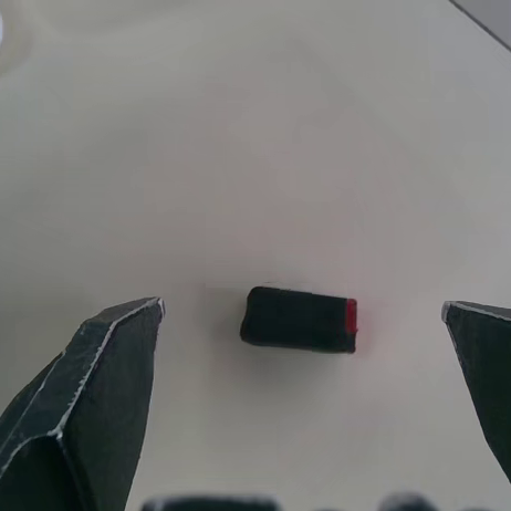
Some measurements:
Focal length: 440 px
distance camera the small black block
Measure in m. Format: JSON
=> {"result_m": 0.125}
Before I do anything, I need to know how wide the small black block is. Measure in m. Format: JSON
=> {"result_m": 0.017}
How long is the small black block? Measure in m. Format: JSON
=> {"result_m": 0.032}
